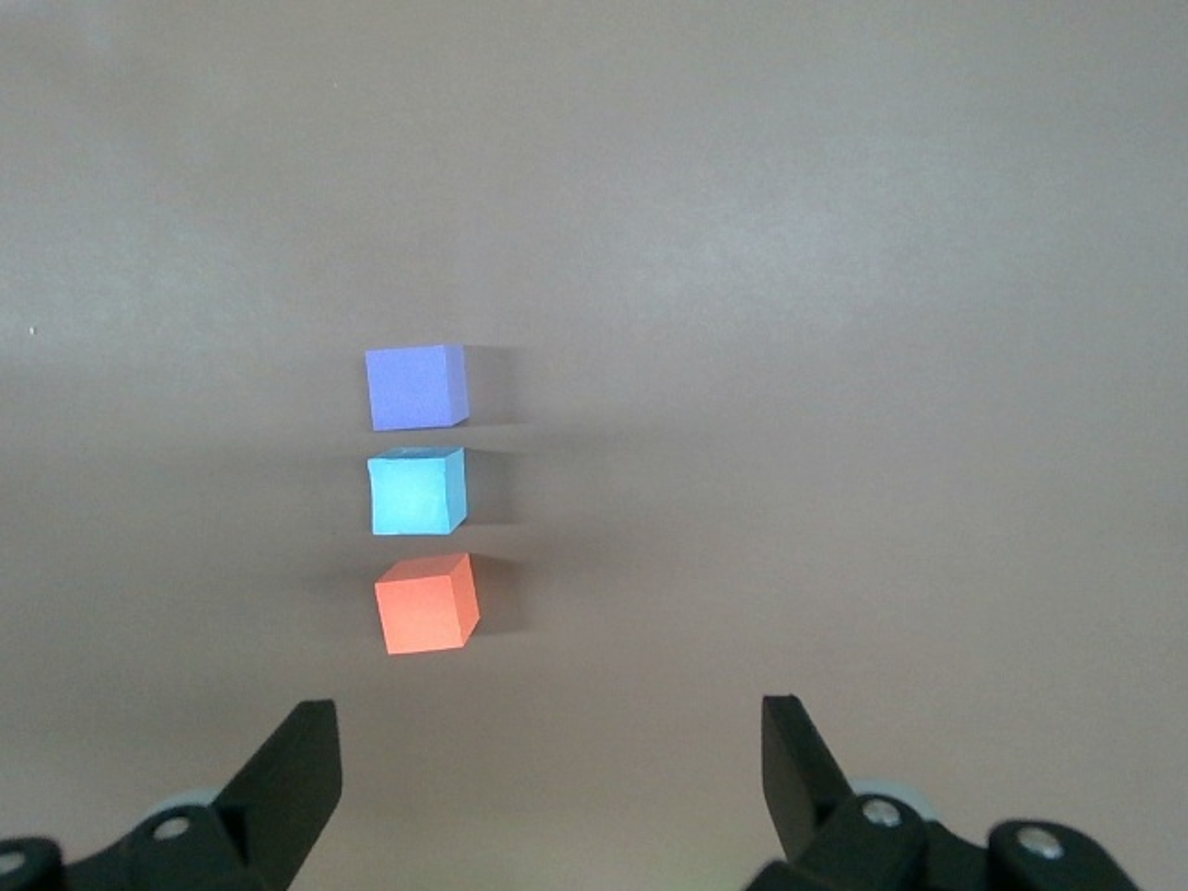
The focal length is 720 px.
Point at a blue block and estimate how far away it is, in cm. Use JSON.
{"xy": [414, 381], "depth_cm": 53.2}
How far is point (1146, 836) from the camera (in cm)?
62.5
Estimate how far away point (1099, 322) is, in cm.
55.3
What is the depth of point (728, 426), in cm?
58.7
